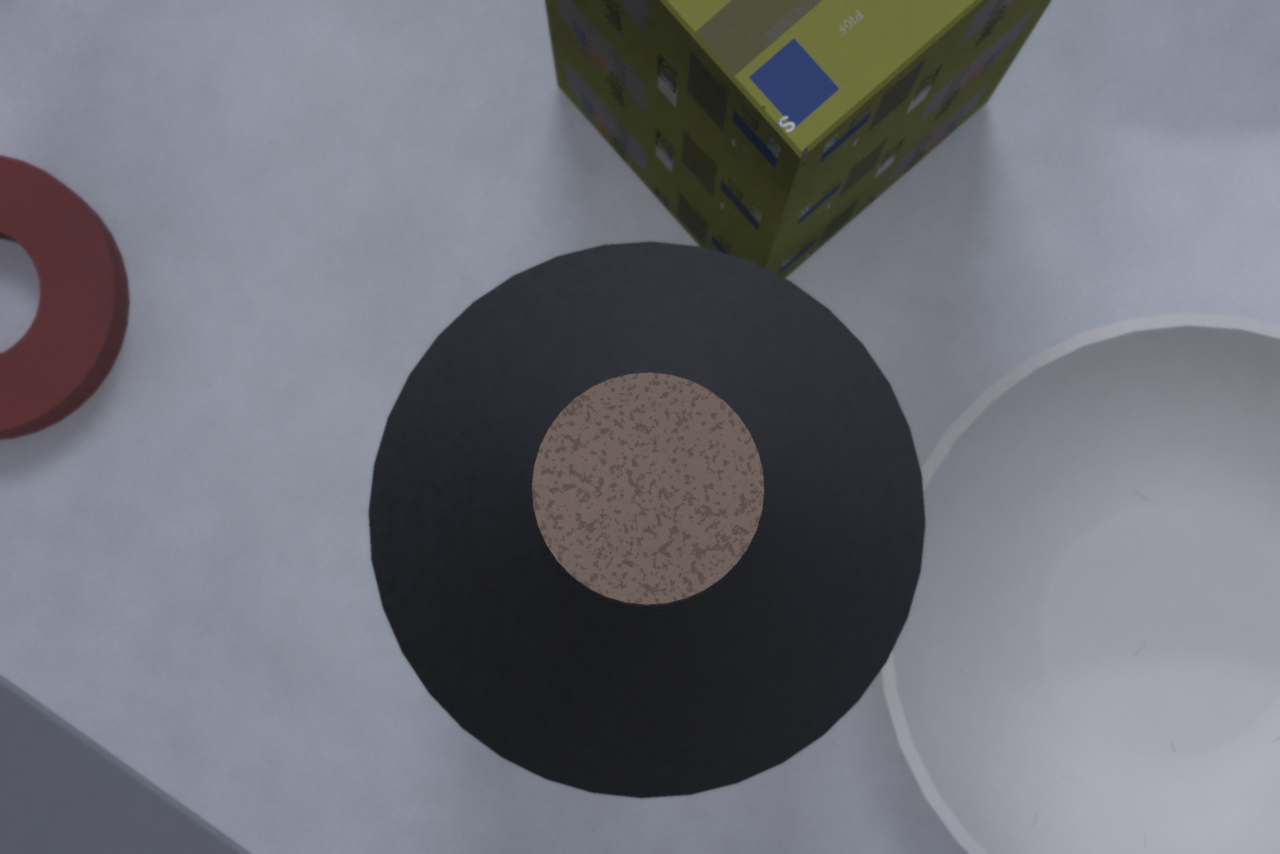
**Of the point at <1165, 485> and the bottle at <646, 519>, is the latter farther from the camera?**
No.

**Taking the point at <579, 709> as the closer one, how much farther is the point at <1007, 121>? Roughly is fine.**
11 inches.

**What distance separates the point at <933, 844> from the camera? Roughly is fine.**
26 inches.

**Depth to the point at <966, 531>, please. Roughly is fine.**
25 inches.

**Measure how far the point at <933, 844> and the point at <1007, 121> are from each other. Roughly is fine.**
7 inches.

